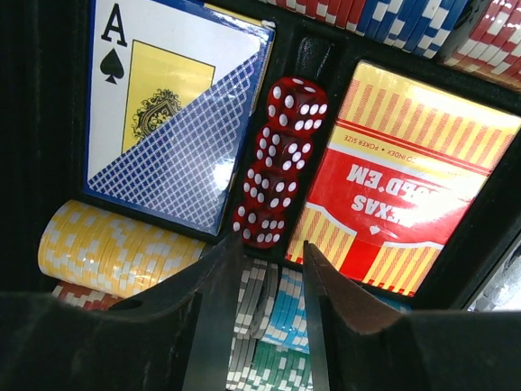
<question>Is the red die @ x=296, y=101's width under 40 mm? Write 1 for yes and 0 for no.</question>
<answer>1</answer>
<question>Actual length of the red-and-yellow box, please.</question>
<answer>89 mm</answer>
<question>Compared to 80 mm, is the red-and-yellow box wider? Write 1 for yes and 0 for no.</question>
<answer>0</answer>
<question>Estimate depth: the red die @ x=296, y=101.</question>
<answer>129 mm</answer>
